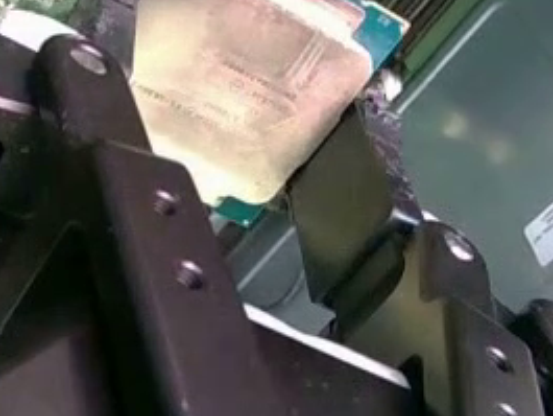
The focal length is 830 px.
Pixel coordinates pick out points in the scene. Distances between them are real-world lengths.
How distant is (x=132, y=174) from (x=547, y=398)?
63 mm

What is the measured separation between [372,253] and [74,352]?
0.069 metres

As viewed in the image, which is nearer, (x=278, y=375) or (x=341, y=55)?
(x=278, y=375)

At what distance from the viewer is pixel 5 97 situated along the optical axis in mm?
99

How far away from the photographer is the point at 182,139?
0.493 ft

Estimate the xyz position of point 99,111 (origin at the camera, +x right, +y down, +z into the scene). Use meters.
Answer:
(-0.021, -0.011, 0.097)

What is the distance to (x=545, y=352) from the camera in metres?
0.115

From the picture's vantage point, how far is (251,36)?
139mm

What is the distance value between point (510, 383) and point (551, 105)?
7.27 inches

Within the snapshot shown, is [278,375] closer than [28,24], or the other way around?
[278,375]

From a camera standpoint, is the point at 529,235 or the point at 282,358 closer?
the point at 282,358

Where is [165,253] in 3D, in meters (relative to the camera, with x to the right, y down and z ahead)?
(-0.011, 0.004, 0.078)

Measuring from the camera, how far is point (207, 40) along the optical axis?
5.46 inches

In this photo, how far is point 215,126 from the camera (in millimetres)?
149

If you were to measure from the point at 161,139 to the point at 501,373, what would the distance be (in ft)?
0.250

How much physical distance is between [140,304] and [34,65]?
0.157 ft

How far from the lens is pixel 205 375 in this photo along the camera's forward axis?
69 millimetres

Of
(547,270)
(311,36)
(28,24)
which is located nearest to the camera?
(28,24)

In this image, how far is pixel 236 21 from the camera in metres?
0.137

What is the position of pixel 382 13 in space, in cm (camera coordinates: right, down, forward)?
(1.8, -3.4, 14.4)

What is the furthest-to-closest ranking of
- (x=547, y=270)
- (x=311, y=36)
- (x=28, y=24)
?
(x=547, y=270), (x=311, y=36), (x=28, y=24)

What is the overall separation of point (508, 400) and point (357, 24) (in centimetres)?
7.4

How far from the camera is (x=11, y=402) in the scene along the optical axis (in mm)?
64
